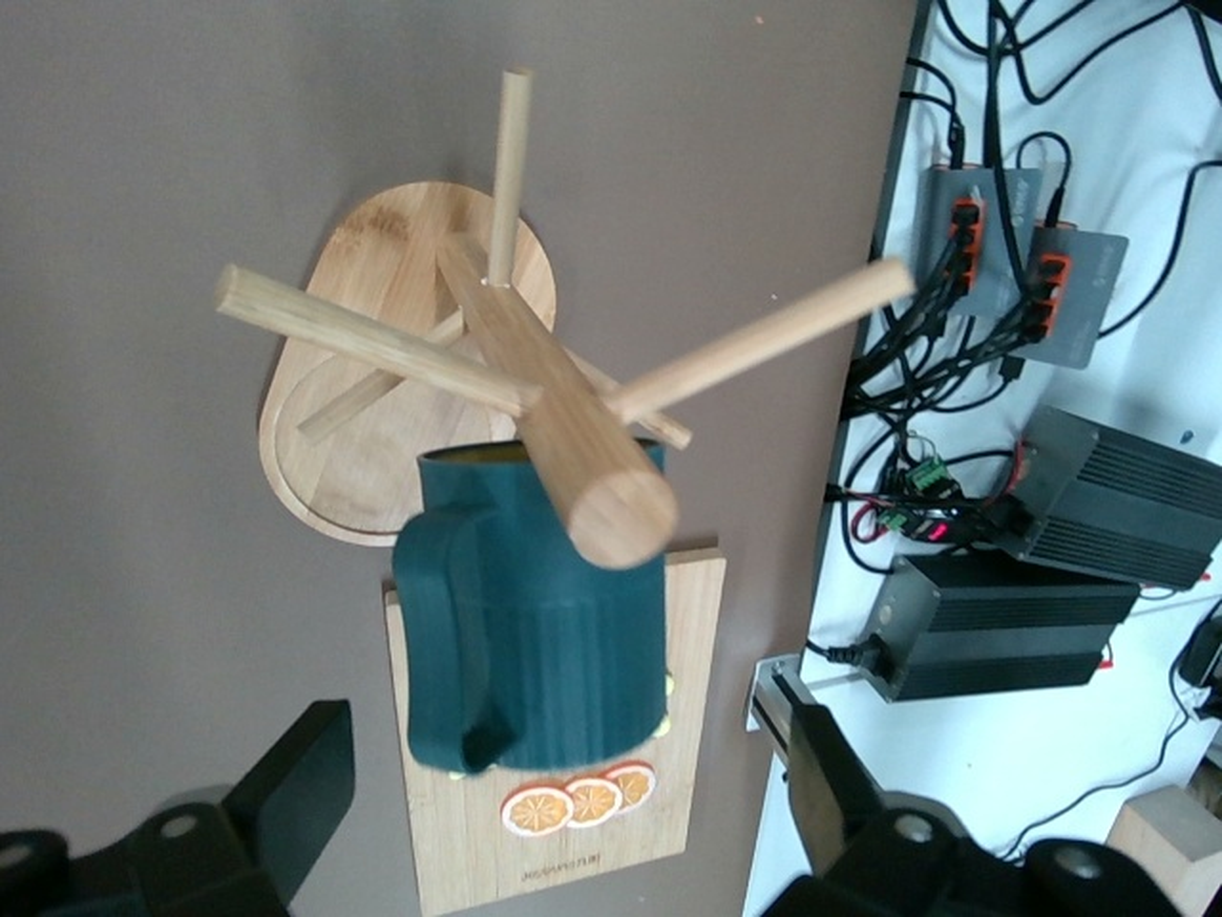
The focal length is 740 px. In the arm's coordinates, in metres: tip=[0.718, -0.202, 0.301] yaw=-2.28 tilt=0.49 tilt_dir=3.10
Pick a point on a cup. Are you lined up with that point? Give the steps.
Cup: pixel (545, 612)
Where the gripper would land: (520, 608)
Error right in the picture ≈ 0.007 m
Error up in the picture ≈ -0.002 m
Picture right, in the arm's axes = (cos(yaw), sin(yaw)) = (cos(-2.28), sin(-2.28)) = (-0.651, -0.759)
Picture up, in the arm's axes = (-sin(yaw), cos(yaw)) = (0.759, -0.651)
Move = error right × picture right + error up × picture up = 0.007 × (-0.651, -0.759) + (-0.002) × (0.759, -0.651) = (-0.006, -0.004) m
Goal = tip + move = (0.718, -0.202) + (-0.006, -0.004) = (0.712, -0.206) m
Length of the move = √((-0.006)² + (-0.004)²) = 0.007 m
Lined up (within 0.02 m)? 0.007 < 0.02, so yes
